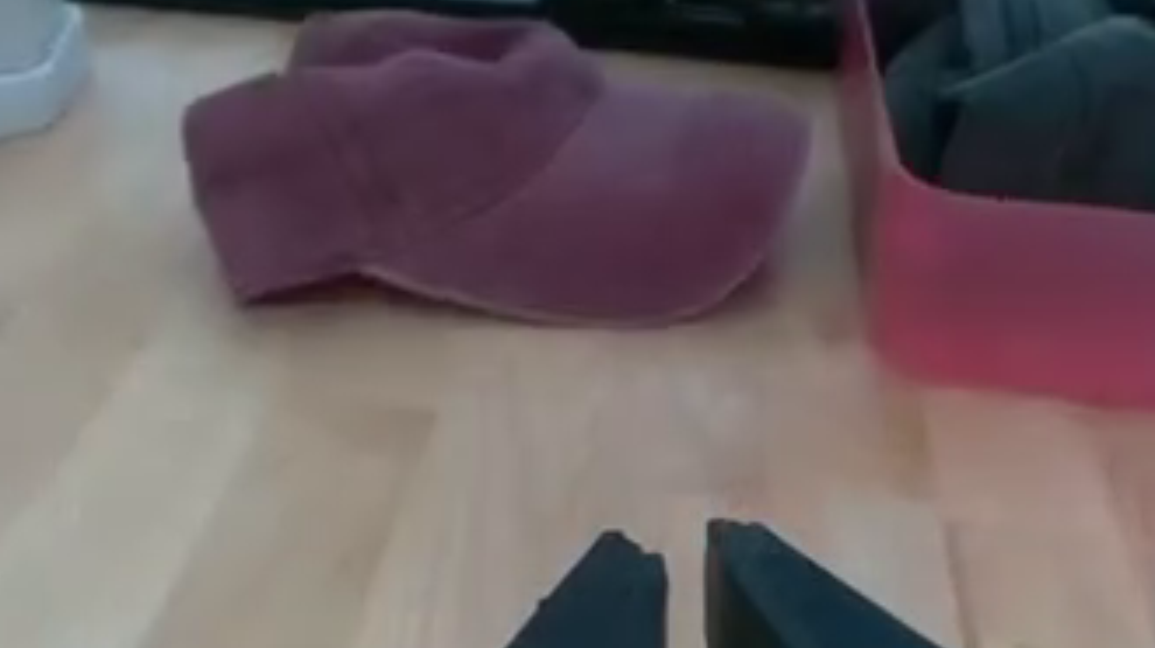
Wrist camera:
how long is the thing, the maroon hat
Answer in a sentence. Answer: The span of the maroon hat along its longest direction is 19.3 cm.
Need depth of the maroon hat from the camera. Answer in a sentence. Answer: The z-distance from the camera to the maroon hat is 36.1 cm.
